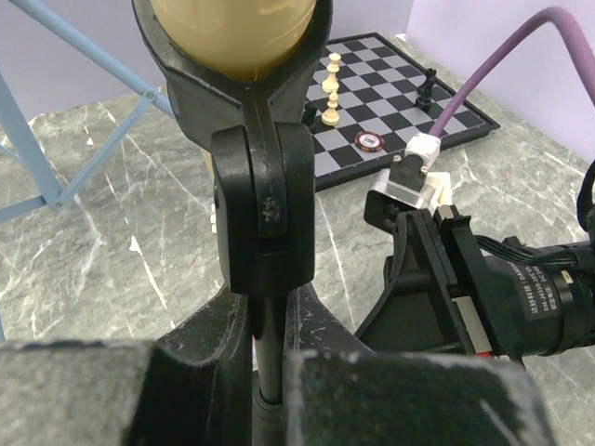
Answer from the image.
### What is the distance between the camera and the point at (354,114), in meters?
The range from the camera to the point at (354,114) is 0.572 m.

### How far is the point at (410,260) from me, looking through this camera, in meters?
Measured from the camera, the point at (410,260) is 0.210 m away.

### For this image, determine the depth of the point at (426,241). In meters, please.
The camera sees the point at (426,241) at a depth of 0.207 m.

### Is the point at (111,214) nearer the camera than the point at (202,85), or is it the reverse?
Looking at the point at (111,214) and the point at (202,85), the camera sits closer to the point at (202,85).

